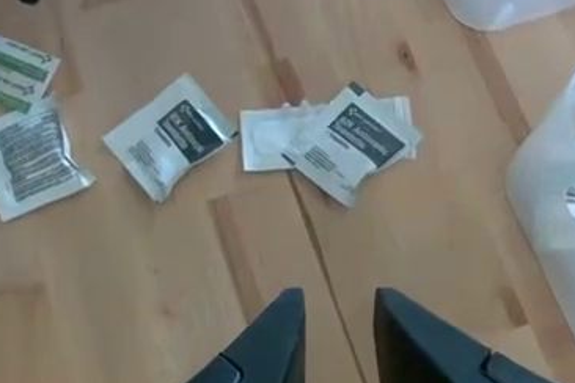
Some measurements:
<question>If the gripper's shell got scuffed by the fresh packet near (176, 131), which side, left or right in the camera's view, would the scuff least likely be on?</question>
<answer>right</answer>
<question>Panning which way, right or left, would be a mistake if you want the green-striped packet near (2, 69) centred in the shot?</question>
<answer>right</answer>
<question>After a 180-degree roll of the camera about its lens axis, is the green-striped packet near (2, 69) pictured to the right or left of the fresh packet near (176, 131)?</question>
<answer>right</answer>
